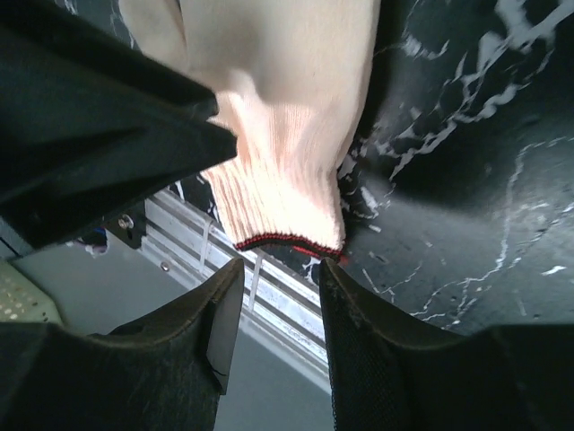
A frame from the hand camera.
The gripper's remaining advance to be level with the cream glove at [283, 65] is 6.5 cm.
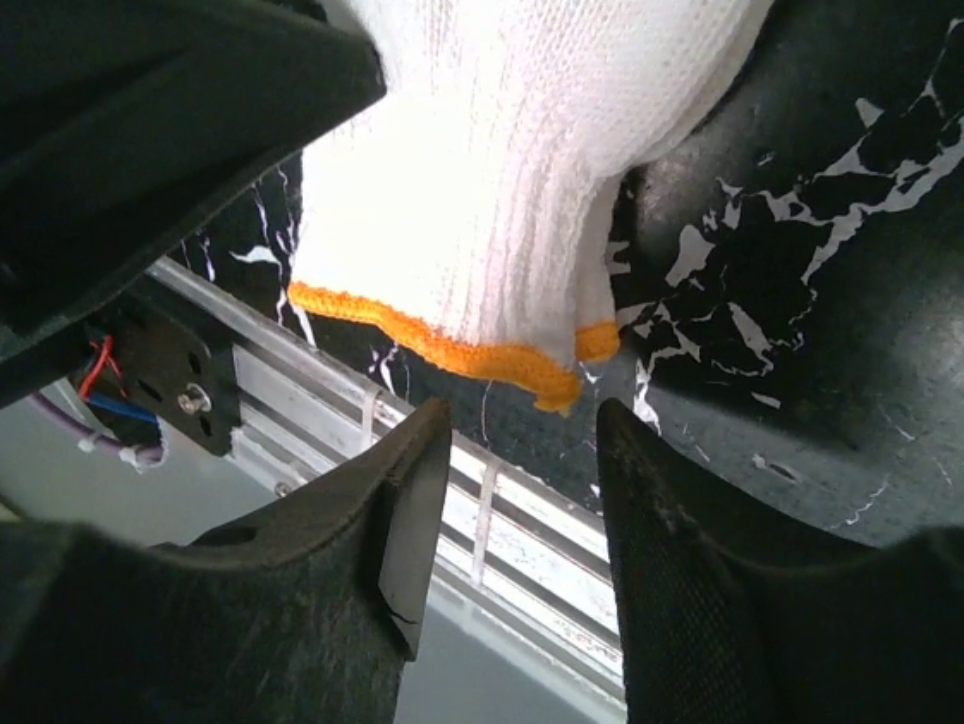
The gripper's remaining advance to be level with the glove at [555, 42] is 2.7 cm.
